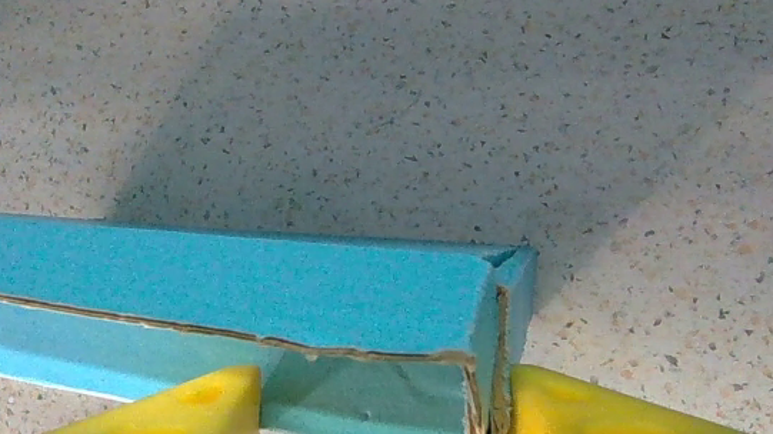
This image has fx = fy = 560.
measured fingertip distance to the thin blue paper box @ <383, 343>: 2 centimeters.
